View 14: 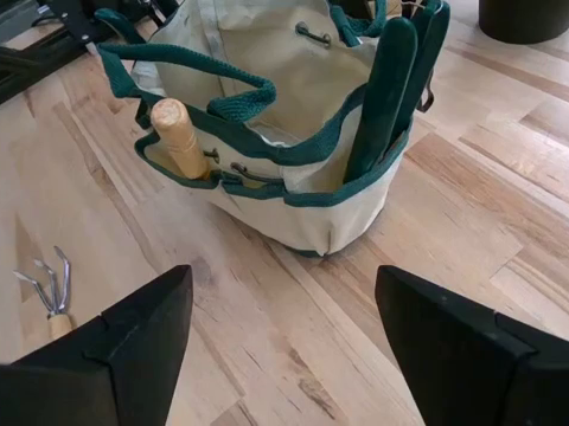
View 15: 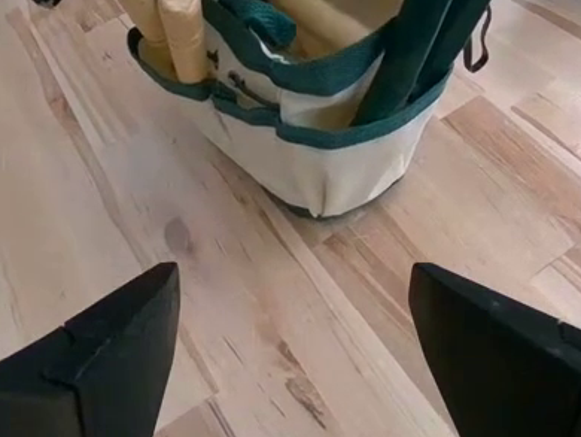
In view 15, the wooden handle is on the left.
